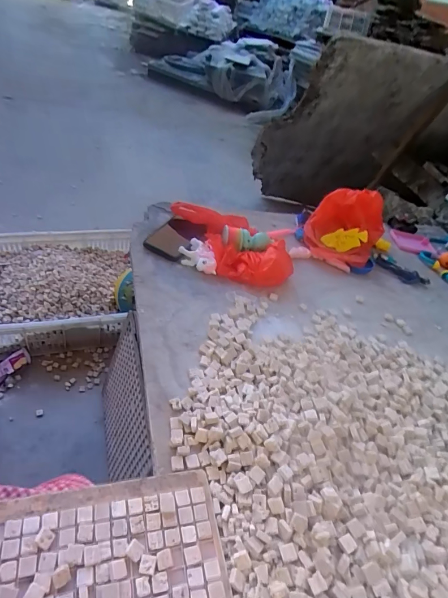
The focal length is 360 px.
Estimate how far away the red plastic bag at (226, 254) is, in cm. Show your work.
Edge pixels: (172, 213), (285, 243)
True size ≈ 25.2 cm
Apparent size = √((285 - 172)² + (243 - 213)²) = 117 px
Distance from the camera = focal length · true size / apparent size = 360 · 25.2 / 117 = 77.5 cm
